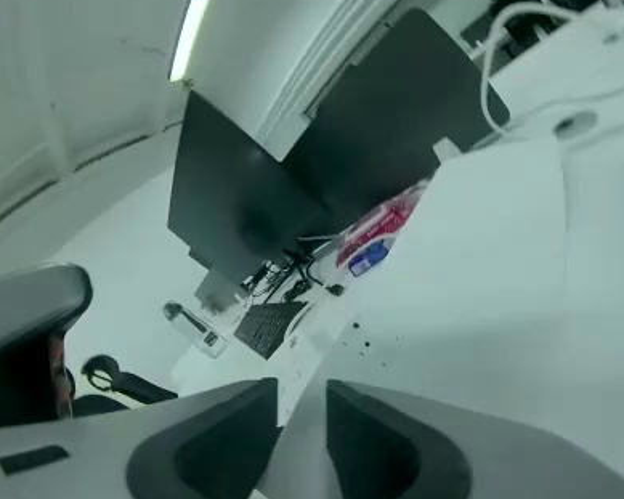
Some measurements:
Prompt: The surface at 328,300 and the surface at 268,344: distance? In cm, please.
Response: 15.2

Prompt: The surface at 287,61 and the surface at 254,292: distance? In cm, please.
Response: 334.3

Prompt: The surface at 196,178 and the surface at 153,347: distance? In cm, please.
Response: 231.9

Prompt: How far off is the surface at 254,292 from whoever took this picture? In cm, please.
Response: 102.4

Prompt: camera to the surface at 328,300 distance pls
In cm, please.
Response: 42.1

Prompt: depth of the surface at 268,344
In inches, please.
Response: 17.8

